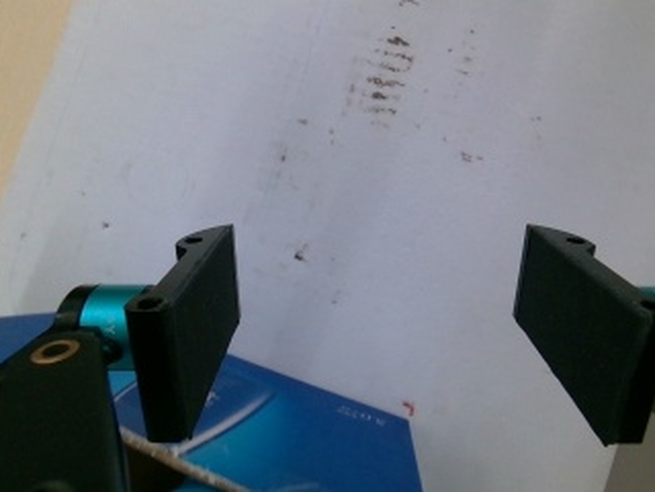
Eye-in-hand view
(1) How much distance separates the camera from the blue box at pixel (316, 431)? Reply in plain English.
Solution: Measured from the camera, the blue box at pixel (316, 431) is 24.0 centimeters away.
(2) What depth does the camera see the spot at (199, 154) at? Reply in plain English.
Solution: The distance between the lens and the spot at (199, 154) is 34.8 centimeters.
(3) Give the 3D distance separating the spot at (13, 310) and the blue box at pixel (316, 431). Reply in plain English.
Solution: The 3D distance between the spot at (13, 310) and the blue box at pixel (316, 431) comes to 27.1 centimeters.
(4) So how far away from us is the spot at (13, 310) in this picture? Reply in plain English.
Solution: Along the camera's viewing axis, the spot at (13, 310) is 35.4 centimeters out.
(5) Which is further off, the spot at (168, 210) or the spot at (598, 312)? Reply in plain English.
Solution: Of the spot at (168, 210) and the spot at (598, 312), the more distant from the viewpoint is the spot at (168, 210).
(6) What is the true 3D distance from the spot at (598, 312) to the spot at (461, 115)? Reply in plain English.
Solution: Measured in 3D, the distance from the spot at (598, 312) to the spot at (461, 115) is 27.7 centimeters.
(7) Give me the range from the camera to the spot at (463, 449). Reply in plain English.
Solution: The estimated depth of the spot at (463, 449) from the camera is 31.4 centimeters.
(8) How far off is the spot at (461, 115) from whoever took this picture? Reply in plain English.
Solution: Relative to the camera, the spot at (461, 115) sits at a depth of 33.0 centimeters.
